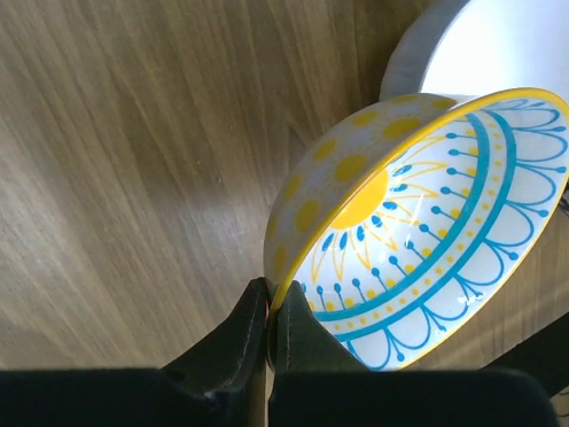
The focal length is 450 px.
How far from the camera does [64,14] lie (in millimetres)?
186

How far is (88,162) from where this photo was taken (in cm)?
20.9

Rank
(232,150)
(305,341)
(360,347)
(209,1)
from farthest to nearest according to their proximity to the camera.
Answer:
(232,150), (209,1), (360,347), (305,341)

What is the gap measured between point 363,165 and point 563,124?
2.99 inches

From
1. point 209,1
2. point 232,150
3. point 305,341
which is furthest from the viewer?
point 232,150

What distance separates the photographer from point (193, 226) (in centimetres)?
24.1

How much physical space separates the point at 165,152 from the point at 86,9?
6.8 cm

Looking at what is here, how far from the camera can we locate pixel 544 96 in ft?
0.40

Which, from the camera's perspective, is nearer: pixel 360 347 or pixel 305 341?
pixel 305 341

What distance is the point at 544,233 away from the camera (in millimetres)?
374

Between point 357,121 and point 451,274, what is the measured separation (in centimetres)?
9.5

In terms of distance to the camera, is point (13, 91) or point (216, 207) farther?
point (216, 207)

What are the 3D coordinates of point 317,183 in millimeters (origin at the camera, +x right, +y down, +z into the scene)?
(9, -8, 118)

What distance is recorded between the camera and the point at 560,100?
0.13 meters

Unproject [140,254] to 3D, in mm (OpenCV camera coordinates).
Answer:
(-74, 21, 234)

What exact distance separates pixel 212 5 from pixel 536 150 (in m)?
0.15

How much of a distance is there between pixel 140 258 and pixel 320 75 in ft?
0.44

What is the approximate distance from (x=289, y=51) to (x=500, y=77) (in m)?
0.12

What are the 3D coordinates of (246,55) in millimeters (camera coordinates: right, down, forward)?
(-19, -76, 222)

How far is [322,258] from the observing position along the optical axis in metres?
0.18

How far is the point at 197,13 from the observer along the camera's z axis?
206 mm

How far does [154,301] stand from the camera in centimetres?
24.6

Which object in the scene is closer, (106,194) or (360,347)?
(360,347)
